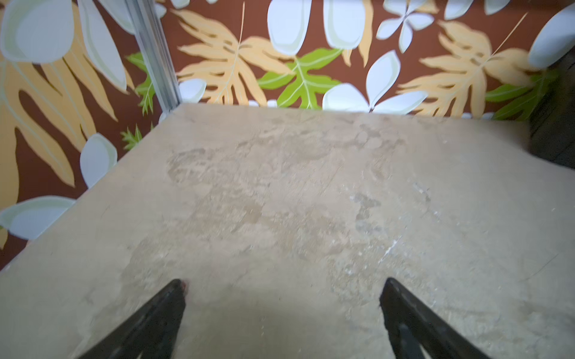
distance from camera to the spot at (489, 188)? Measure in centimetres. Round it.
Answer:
Roughly 28 centimetres from the viewpoint.
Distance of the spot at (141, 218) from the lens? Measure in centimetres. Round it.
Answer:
Somewhere near 23 centimetres.
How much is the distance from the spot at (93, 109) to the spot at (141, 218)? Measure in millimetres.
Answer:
Just about 213 millimetres.
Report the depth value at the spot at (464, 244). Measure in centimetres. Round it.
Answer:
I'd estimate 21 centimetres.
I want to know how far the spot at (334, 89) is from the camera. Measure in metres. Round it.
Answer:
About 0.46 metres from the camera.
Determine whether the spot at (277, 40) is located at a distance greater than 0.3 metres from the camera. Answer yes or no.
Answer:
Yes
